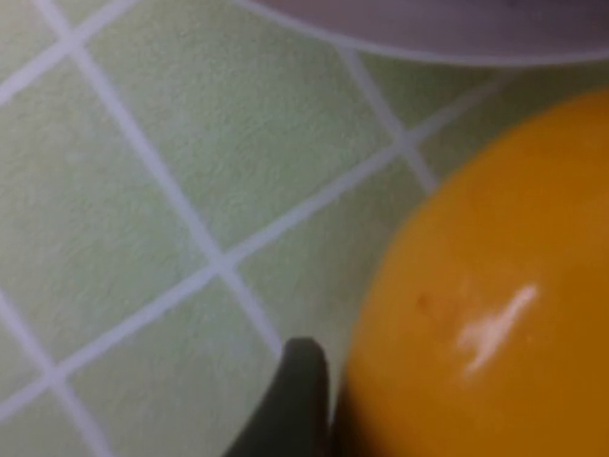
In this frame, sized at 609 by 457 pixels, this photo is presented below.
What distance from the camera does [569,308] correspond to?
0.08 m

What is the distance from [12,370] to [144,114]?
2.56 inches

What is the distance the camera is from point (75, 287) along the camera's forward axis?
163mm

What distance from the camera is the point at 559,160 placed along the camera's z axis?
0.09 metres

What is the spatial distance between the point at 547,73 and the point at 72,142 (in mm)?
104

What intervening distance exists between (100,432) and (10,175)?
0.06 metres

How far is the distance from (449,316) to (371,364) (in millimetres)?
13

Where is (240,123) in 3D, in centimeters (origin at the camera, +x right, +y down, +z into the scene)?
(-1.4, -2.3, 16.1)

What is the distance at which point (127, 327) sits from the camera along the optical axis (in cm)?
16.6

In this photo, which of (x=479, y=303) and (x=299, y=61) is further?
(x=299, y=61)

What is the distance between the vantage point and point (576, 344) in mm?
82

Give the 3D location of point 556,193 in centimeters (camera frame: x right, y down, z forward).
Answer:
(3.0, -0.4, 8.9)

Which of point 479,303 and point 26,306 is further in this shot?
point 26,306

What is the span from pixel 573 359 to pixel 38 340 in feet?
0.41

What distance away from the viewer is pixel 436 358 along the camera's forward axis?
3.52 inches

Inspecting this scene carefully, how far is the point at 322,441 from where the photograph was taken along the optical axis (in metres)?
0.08

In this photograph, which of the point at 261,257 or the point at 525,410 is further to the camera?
the point at 261,257

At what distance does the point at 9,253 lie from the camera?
0.529 feet

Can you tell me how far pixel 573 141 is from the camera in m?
0.09

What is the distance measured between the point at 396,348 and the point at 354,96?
0.258 feet

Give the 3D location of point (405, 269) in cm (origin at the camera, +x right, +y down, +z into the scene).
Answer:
(1.4, 0.6, 10.0)
